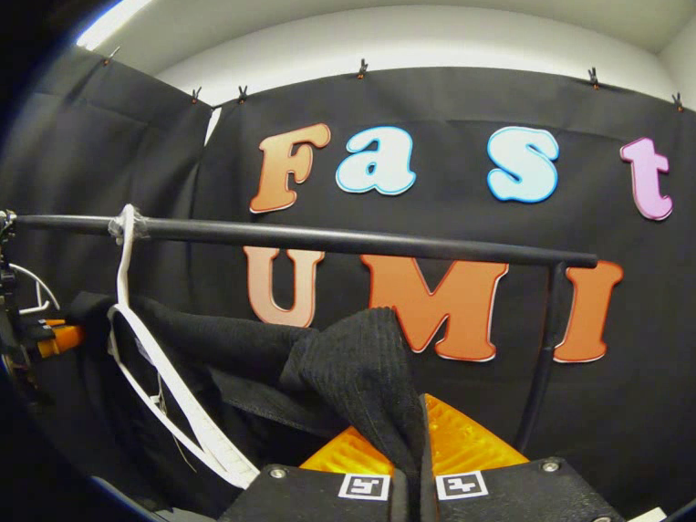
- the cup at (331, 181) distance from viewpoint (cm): not in view
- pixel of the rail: (334, 238)
